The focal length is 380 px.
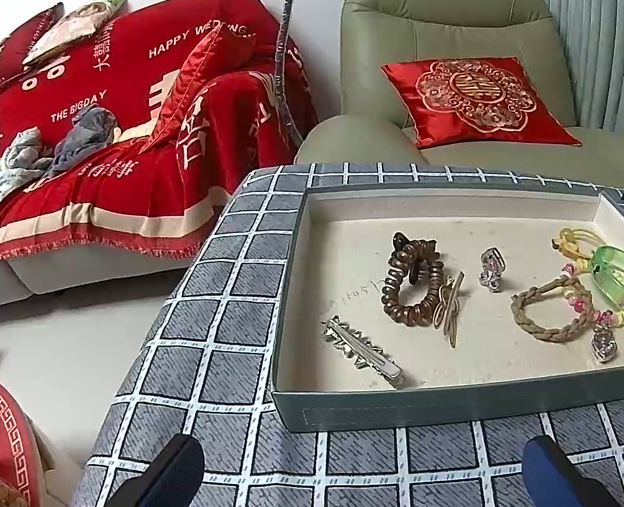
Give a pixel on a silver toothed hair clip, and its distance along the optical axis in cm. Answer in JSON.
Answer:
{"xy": [361, 350], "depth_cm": 20.9}

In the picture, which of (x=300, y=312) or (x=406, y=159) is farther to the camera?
(x=406, y=159)

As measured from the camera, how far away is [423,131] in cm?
84.9

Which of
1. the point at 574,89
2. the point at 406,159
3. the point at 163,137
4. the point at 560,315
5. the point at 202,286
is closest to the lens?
the point at 560,315

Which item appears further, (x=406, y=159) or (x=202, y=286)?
(x=406, y=159)

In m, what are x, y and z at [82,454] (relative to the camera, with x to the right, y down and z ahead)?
(-0.611, 0.466, 0.752)

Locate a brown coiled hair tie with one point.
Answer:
(411, 288)

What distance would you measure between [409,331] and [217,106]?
72.5 cm

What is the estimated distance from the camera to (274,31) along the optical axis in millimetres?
1311

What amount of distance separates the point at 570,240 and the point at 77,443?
3.606 ft

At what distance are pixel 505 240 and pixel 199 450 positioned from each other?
0.281 meters

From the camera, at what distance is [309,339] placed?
22.5 cm

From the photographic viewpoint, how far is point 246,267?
0.968 ft

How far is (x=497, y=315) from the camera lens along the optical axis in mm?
220

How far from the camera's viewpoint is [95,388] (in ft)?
3.033

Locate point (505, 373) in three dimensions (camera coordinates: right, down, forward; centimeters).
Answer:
(10.6, 6.4, 18.4)

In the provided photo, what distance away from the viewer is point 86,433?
0.802 metres

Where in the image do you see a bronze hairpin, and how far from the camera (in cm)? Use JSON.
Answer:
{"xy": [452, 309], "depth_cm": 22.7}

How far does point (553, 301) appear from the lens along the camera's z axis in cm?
22.3

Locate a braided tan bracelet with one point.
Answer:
(547, 309)

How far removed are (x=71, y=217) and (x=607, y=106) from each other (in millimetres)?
1648
